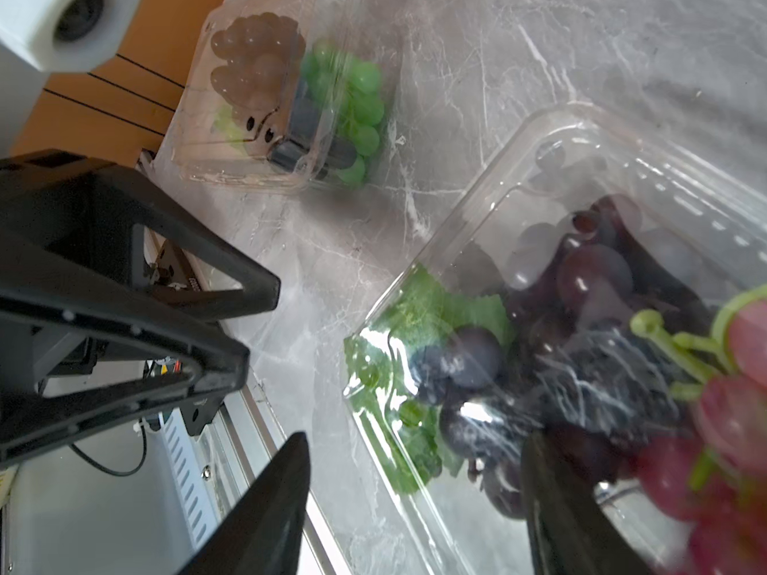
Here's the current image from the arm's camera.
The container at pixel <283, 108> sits 17 cm from the gripper's fingertips.
